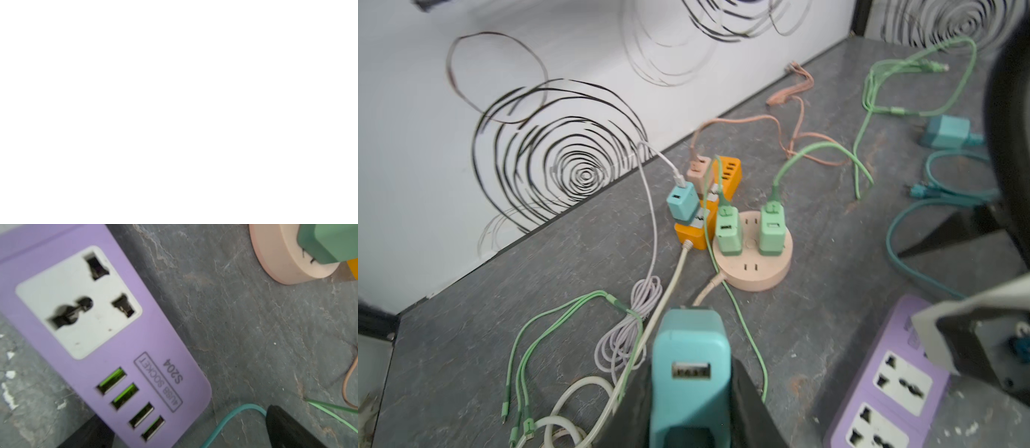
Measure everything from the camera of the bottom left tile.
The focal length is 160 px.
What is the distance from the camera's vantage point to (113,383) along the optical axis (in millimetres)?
77

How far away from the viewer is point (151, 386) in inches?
3.26

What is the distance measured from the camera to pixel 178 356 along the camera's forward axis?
0.086m

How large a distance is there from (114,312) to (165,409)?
0.168 feet

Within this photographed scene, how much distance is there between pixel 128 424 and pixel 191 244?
0.112 m

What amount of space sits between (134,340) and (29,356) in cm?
5.9

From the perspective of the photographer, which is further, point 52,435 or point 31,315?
point 52,435

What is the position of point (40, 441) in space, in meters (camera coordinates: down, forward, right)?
(0.052, 0.096, -0.073)

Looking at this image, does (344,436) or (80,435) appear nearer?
(80,435)

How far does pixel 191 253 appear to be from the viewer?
115 mm

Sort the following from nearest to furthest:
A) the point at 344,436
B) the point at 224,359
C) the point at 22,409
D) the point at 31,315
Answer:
the point at 31,315
the point at 22,409
the point at 224,359
the point at 344,436

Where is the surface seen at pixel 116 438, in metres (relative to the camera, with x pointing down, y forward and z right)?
(0.060, 0.110, -0.039)

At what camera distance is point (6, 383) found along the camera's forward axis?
8.9 centimetres

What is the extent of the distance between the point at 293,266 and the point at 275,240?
0.025 meters

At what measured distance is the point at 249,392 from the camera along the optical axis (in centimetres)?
14.7

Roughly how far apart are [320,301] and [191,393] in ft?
0.638

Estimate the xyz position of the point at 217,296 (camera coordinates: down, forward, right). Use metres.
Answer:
(-0.030, 0.127, 0.031)

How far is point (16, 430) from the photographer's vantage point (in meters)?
0.092

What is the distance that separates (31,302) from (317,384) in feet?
0.857

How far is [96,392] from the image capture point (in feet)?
0.245

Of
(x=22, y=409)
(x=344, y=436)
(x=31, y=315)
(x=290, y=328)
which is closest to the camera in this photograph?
(x=31, y=315)

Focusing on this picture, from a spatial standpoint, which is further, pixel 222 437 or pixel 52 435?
pixel 222 437

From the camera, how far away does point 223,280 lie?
12.7 centimetres
